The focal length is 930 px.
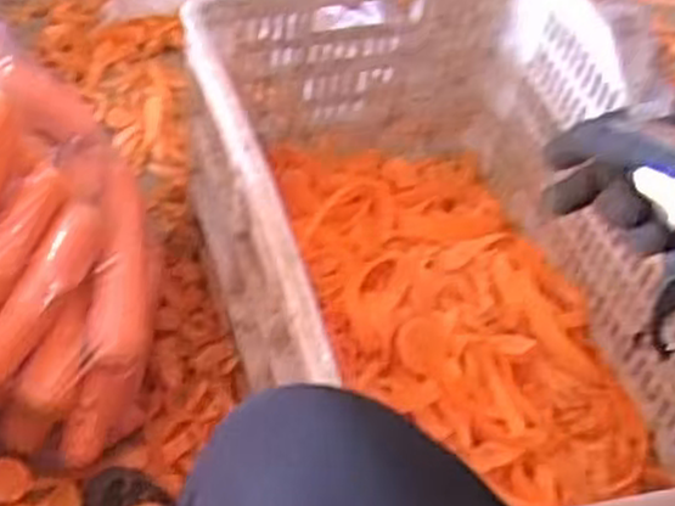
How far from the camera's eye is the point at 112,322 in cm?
77.7

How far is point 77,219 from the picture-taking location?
2.424ft

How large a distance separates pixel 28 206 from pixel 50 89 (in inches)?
4.48

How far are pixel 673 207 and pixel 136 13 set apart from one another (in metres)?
0.808

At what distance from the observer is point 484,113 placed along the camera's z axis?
3.484 feet

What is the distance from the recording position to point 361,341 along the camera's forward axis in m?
0.834

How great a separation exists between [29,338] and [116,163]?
172mm

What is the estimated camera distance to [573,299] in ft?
3.059

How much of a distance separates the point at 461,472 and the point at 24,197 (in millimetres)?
451

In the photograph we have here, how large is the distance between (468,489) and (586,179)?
21.9 centimetres

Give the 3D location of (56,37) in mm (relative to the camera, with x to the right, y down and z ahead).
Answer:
(-356, -276, 1137)

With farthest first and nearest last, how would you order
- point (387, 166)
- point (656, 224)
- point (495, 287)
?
point (387, 166) → point (495, 287) → point (656, 224)

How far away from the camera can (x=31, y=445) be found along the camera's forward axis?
790 mm

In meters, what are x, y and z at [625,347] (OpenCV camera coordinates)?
(0.245, 0.080, 0.896)

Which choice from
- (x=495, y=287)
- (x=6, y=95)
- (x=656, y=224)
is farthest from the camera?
(x=495, y=287)

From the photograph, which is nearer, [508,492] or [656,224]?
[656,224]

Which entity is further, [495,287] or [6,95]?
[495,287]

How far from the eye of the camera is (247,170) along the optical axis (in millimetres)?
702

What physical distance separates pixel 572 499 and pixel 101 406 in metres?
0.383

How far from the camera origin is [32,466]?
78.0 cm

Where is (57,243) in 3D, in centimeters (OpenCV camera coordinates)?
(-22.7, -0.6, 73.6)

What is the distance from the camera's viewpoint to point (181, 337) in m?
0.891
